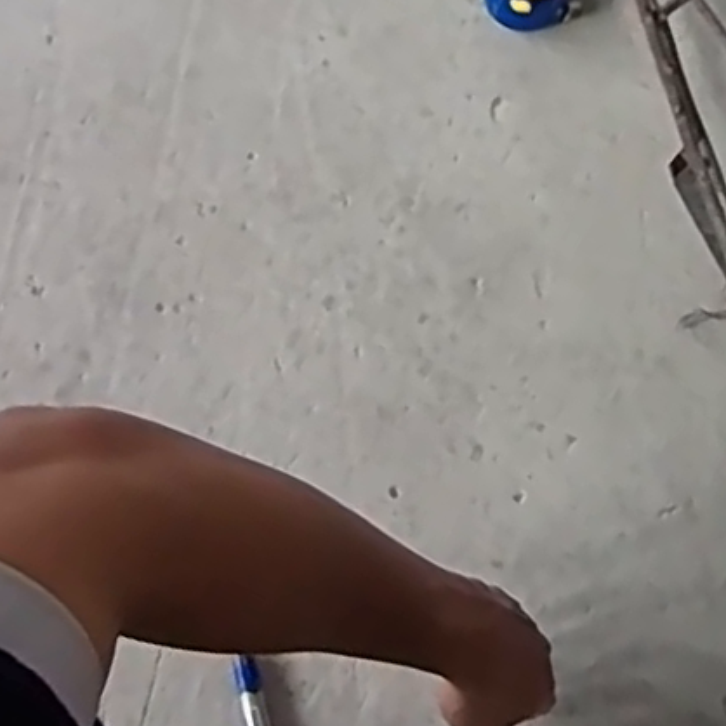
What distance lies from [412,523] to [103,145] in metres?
0.415

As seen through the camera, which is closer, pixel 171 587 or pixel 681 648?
pixel 171 587

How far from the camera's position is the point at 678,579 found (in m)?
0.685

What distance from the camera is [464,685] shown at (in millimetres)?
514

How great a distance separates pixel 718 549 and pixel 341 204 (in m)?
0.400

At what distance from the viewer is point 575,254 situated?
78.2 cm

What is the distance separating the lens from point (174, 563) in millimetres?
333

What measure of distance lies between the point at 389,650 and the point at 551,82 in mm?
555

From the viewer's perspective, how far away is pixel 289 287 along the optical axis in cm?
80.1

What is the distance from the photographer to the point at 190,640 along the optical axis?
0.357 m

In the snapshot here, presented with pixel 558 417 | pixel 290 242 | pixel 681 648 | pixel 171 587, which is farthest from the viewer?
pixel 290 242

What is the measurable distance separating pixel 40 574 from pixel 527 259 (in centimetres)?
56.1

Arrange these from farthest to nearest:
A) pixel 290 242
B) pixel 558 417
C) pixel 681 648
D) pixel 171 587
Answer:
pixel 290 242
pixel 558 417
pixel 681 648
pixel 171 587

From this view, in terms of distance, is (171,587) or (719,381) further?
(719,381)

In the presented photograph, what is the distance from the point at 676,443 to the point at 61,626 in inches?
21.46

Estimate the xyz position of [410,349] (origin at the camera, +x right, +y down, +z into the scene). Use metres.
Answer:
(0.037, -0.010, 0.767)

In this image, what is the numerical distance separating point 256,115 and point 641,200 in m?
0.332

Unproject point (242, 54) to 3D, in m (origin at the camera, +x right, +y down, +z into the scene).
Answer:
(-0.104, -0.268, 0.890)

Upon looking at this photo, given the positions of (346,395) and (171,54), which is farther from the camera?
(171,54)

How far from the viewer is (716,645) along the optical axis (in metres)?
0.664

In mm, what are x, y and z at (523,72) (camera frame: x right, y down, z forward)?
(138, -250, 853)

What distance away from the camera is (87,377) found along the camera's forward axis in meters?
0.790

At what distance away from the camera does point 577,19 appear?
0.863 meters
